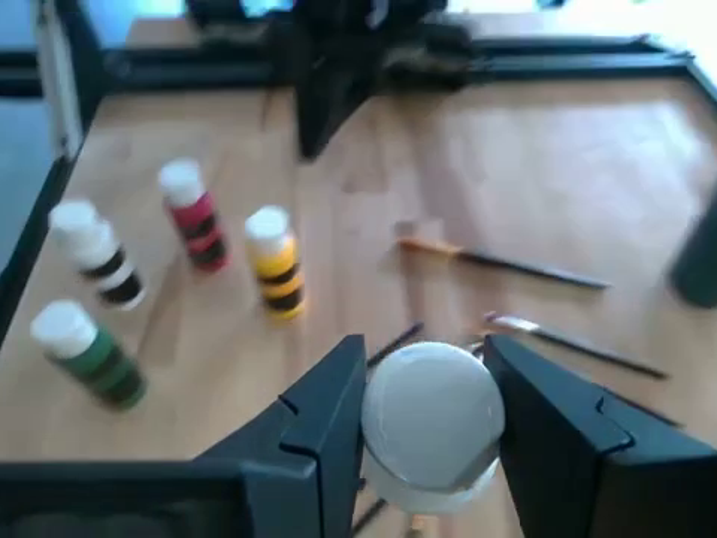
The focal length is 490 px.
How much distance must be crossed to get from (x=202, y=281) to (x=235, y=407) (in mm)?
118

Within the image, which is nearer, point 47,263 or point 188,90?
point 47,263

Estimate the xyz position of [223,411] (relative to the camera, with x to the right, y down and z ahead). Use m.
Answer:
(-0.096, 0.102, 0.350)

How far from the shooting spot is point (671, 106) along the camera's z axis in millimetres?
561

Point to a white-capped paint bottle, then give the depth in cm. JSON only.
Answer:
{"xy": [433, 414], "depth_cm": 8.8}

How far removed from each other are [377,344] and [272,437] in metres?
0.322

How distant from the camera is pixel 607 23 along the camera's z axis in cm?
65.0

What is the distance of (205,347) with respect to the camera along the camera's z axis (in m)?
0.381

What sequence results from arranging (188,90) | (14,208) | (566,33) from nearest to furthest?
(14,208) → (188,90) → (566,33)

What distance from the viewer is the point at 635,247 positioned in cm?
43.5

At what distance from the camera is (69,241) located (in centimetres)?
33.3

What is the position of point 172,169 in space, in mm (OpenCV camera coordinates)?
(-133, -72, 355)

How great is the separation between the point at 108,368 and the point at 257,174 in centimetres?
24.8

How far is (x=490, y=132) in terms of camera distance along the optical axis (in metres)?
0.534

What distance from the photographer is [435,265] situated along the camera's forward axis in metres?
0.425

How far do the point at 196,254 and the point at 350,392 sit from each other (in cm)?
35.0

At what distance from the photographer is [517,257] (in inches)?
16.91

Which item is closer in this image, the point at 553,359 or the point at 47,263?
the point at 553,359
